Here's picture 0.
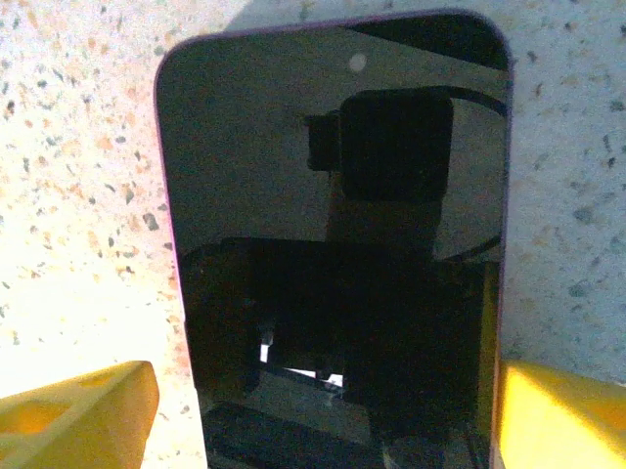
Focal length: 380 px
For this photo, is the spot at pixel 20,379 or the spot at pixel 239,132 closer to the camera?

the spot at pixel 239,132

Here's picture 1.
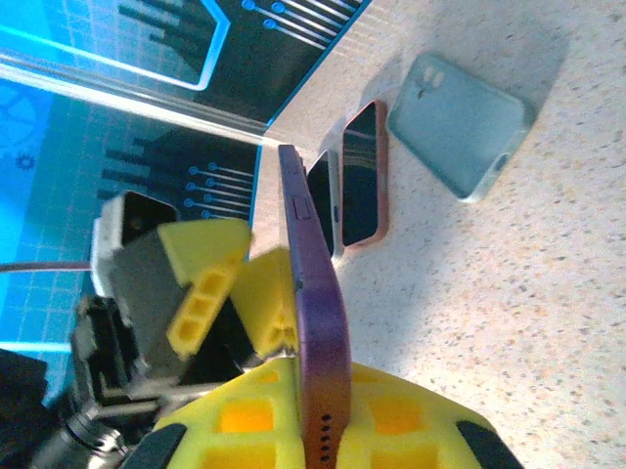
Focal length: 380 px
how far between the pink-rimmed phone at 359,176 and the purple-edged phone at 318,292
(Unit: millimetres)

around 349mm

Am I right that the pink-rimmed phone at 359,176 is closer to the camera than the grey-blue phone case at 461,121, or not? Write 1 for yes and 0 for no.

0

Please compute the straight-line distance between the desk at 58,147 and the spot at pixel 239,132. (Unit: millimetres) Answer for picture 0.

around 48mm

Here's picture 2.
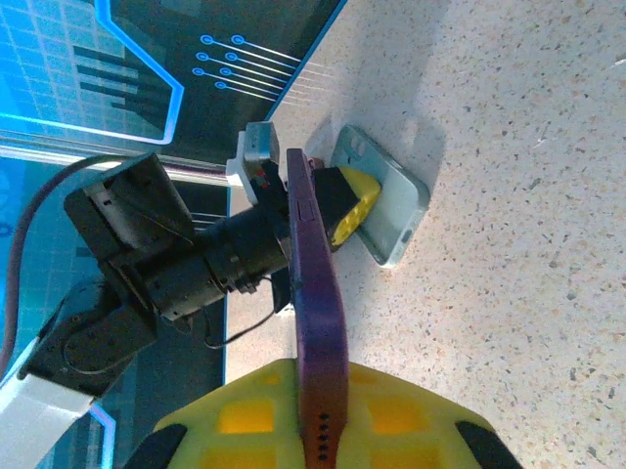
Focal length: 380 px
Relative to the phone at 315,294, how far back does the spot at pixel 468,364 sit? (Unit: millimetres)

around 167mm

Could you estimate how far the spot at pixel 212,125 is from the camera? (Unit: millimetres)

around 747mm

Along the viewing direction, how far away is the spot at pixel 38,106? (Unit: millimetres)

around 674mm

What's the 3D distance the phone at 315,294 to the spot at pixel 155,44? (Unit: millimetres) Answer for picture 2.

around 598mm

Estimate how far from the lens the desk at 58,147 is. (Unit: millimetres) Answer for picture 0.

around 95mm

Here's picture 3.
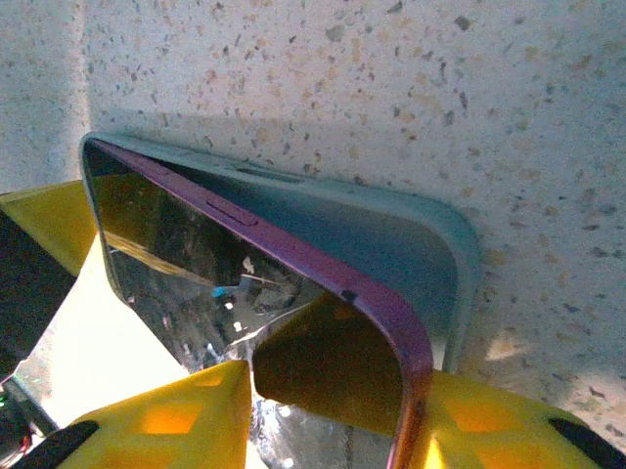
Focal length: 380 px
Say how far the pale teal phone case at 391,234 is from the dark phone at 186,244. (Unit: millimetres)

around 64mm

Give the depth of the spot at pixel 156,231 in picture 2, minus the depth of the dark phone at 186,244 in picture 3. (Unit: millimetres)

149mm

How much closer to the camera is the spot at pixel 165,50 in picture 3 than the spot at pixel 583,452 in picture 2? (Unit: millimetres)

52mm

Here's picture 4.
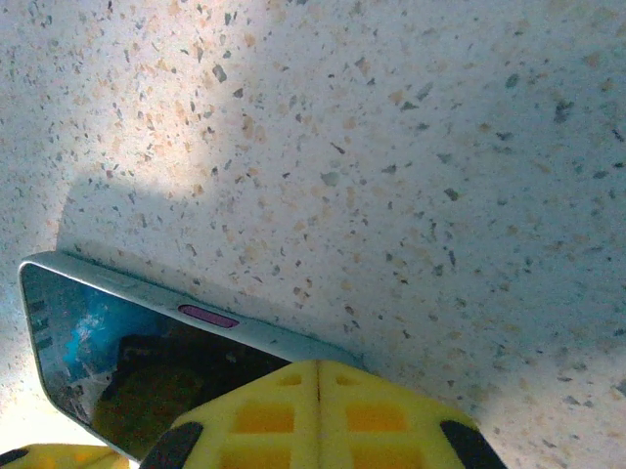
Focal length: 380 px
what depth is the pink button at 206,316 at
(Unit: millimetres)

around 114mm

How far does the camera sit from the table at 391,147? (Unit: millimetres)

around 81mm

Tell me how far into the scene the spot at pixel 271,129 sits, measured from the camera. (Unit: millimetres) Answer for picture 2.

around 333mm

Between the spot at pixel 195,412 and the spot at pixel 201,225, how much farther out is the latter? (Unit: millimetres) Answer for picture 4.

around 46mm

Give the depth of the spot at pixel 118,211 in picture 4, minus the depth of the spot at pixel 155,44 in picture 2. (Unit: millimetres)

-408mm

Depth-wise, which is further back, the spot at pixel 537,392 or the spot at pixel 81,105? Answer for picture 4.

the spot at pixel 81,105

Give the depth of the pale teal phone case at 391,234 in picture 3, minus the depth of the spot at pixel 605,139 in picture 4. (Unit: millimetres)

23mm

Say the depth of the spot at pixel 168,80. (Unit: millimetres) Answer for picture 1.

around 744mm

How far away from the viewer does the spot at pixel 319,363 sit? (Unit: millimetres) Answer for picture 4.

around 86mm

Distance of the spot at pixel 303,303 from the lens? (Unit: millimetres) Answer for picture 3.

around 88mm

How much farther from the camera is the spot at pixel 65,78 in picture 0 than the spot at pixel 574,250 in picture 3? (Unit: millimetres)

22mm

